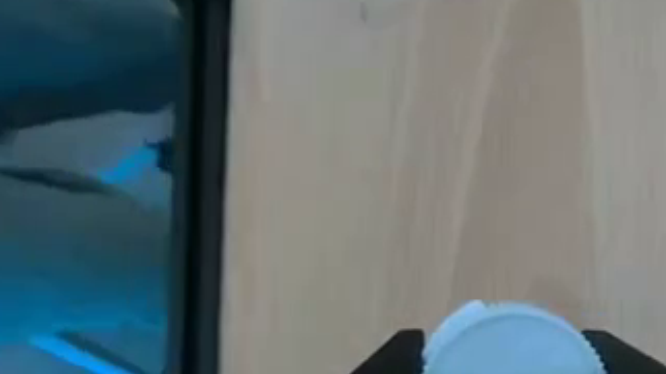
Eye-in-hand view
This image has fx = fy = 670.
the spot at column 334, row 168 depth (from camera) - 18.9 centimetres
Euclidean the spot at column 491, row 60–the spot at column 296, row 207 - 6.7 centimetres
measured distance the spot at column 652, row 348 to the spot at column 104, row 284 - 57.0 centimetres
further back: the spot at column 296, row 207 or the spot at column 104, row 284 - The spot at column 104, row 284
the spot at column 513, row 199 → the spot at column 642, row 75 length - 4.6 centimetres
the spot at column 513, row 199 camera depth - 17.1 centimetres
